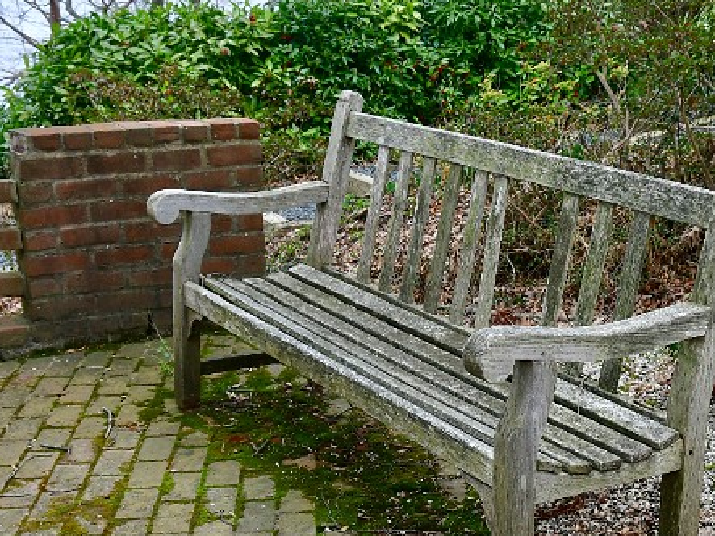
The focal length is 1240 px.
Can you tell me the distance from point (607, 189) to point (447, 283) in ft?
10.9

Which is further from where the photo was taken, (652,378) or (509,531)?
(652,378)

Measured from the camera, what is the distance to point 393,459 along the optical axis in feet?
13.9

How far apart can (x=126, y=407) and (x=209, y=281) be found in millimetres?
578

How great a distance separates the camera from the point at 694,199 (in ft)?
10.2

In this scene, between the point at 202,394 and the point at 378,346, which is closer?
the point at 378,346

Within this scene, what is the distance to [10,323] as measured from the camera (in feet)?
18.1

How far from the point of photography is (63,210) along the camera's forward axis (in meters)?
5.42

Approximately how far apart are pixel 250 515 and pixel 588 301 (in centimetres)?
123

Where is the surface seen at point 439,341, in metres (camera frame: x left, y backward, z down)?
(-0.27, -4.01, 0.24)

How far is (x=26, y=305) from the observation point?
5.51 metres

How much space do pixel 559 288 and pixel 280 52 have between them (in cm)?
721

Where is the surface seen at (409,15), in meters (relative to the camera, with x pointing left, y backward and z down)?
(-0.47, -11.05, -2.24)

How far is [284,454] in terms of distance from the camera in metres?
4.32

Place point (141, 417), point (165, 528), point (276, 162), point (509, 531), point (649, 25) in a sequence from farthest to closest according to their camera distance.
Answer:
point (276, 162) > point (649, 25) > point (141, 417) > point (165, 528) > point (509, 531)

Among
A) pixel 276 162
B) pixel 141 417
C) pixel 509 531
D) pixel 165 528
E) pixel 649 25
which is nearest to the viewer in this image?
pixel 509 531

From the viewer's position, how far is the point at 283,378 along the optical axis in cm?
513

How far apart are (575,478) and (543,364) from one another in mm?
348

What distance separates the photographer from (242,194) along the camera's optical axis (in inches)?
185

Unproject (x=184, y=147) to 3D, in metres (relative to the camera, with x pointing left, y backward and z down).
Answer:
(0.74, -5.52, -0.52)

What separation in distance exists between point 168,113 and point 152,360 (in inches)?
148

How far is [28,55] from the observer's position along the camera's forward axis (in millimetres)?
11677

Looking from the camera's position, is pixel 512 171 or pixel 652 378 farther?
pixel 652 378
